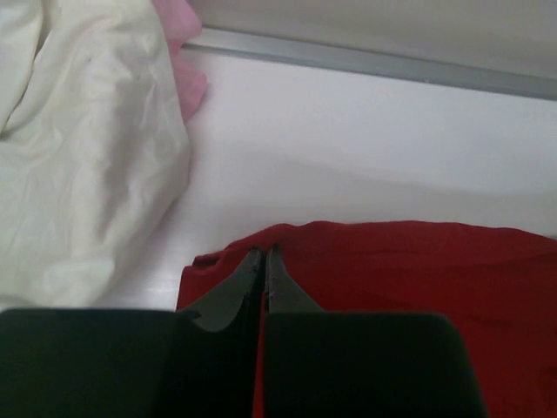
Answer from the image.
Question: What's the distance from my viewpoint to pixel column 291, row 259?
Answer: ~0.298 metres

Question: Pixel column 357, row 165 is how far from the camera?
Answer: ~0.375 metres

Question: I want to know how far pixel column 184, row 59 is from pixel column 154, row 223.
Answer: ~0.190 metres

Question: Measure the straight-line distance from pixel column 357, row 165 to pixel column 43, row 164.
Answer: ~0.289 metres

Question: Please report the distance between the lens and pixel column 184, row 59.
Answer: ~0.355 metres

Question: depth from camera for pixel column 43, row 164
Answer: ~0.251 metres

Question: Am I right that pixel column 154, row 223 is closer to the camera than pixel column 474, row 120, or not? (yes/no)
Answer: yes

